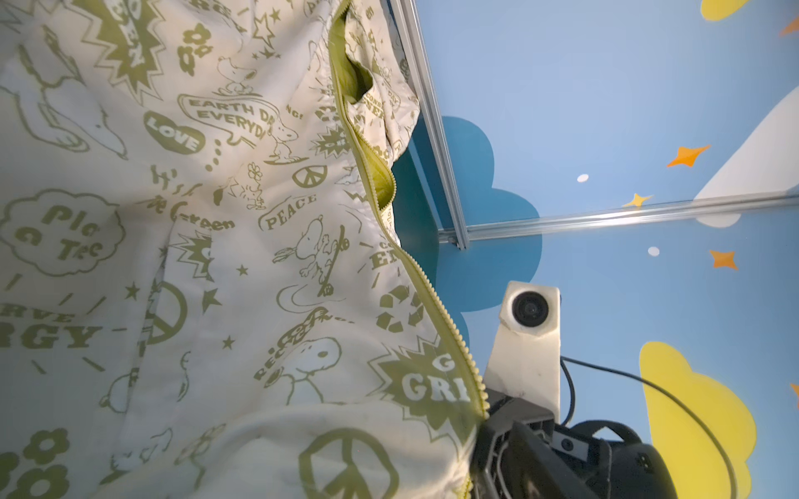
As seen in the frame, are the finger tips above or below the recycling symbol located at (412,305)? below
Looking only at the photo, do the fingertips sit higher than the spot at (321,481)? yes
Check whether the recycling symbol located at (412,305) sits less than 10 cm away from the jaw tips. yes
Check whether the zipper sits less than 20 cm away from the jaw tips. yes
